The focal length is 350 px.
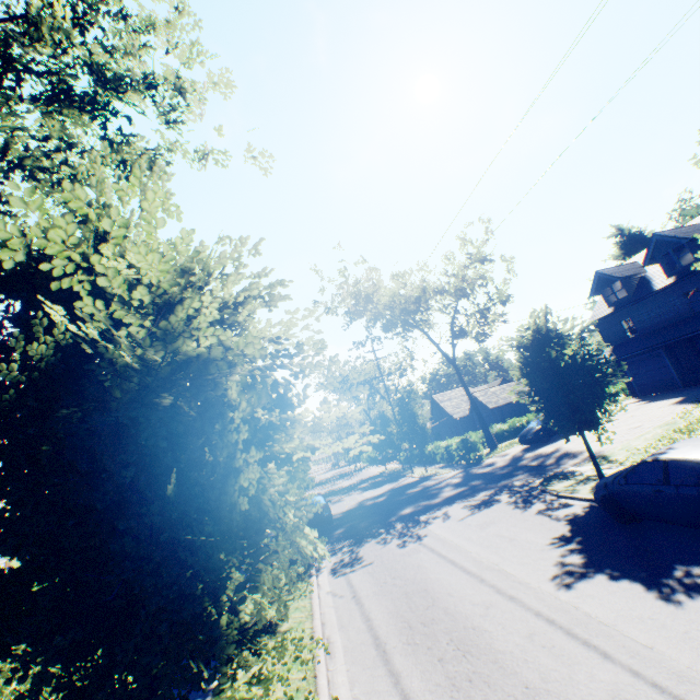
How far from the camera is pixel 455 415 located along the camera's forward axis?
49.2m

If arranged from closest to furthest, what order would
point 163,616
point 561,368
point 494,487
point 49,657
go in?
point 163,616
point 49,657
point 561,368
point 494,487

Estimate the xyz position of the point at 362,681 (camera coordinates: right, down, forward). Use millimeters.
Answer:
(209, 5516, 5816)

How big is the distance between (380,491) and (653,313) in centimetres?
2399

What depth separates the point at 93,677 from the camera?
2.75m

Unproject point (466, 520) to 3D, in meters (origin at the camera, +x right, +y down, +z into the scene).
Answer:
(4.28, 6.25, 12.86)

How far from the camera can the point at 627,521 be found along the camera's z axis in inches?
338

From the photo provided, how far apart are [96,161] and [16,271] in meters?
1.36

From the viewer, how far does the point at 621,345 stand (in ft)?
92.5

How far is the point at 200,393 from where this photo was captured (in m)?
2.59

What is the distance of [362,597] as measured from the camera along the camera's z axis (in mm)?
9008

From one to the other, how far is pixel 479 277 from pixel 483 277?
2.61 metres

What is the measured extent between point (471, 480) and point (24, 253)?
21286 mm

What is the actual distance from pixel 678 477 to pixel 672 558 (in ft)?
5.15

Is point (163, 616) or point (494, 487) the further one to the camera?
point (494, 487)

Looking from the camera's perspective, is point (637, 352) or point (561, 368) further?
point (637, 352)

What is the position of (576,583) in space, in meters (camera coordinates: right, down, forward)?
(4.37, 4.50, 6.75)

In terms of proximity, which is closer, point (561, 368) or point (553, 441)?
point (561, 368)

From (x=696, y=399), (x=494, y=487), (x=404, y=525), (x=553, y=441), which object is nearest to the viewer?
(x=404, y=525)

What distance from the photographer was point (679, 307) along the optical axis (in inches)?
938

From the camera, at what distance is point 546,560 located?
8.02 metres

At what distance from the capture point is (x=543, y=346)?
41.3ft

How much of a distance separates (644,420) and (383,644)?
19.5 metres
